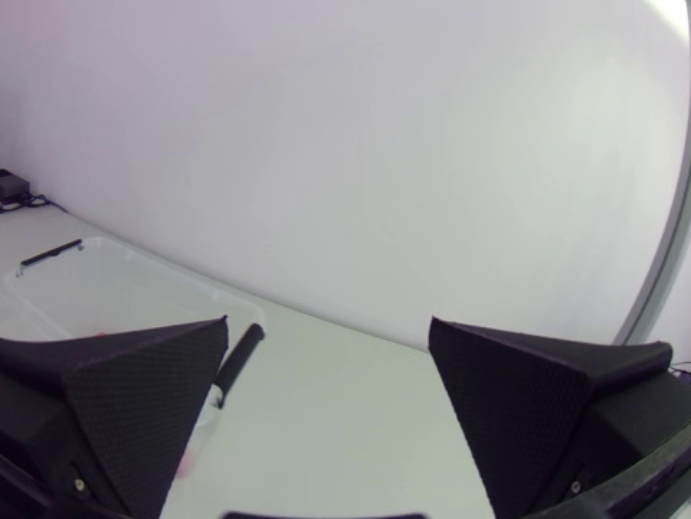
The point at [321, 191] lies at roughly 66.5 cm from the camera.
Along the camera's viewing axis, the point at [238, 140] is 64.0 cm out.
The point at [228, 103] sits 61.4 cm from the camera.
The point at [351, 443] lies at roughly 43.7 cm from the camera.
